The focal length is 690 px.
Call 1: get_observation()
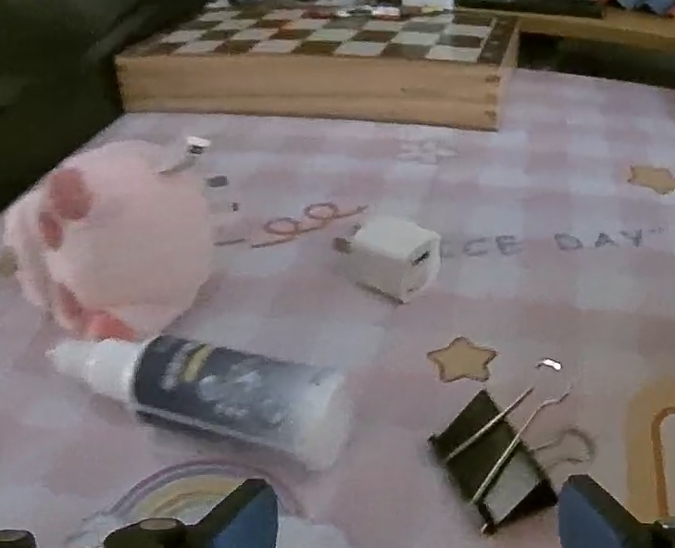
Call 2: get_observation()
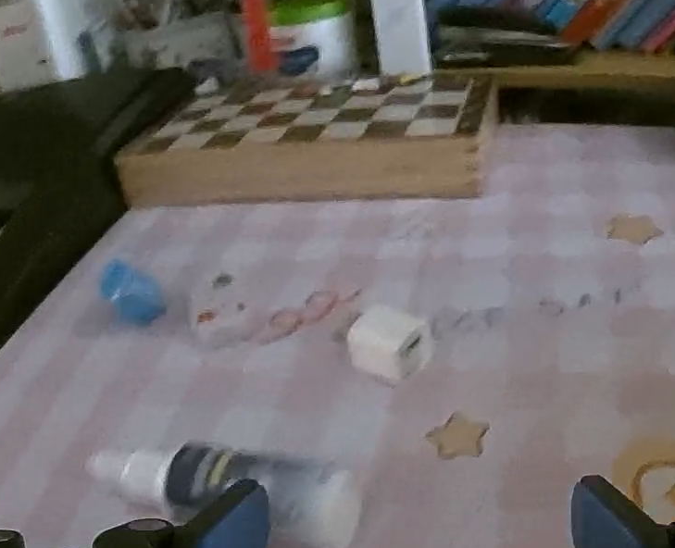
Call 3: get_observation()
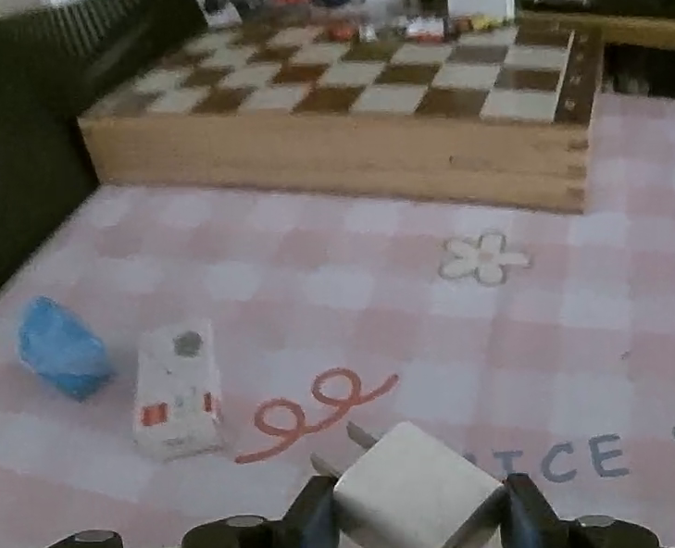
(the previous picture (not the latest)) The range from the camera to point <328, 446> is 29.7 cm.
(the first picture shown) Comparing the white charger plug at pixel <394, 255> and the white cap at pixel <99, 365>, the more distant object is the white charger plug.
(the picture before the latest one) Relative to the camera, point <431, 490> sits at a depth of 26.5 cm.
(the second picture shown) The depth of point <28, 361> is 39.3 cm.
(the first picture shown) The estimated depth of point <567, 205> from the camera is 35.7 cm.
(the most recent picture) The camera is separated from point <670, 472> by 19.5 cm.
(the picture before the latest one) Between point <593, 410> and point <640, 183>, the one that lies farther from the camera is point <640, 183>.
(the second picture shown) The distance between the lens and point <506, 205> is 45.1 cm.
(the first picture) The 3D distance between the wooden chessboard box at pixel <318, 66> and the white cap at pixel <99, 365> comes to 27.7 cm.
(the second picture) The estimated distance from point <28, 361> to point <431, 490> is 26.4 cm.
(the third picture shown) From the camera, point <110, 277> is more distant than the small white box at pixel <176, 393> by 9.1 cm.
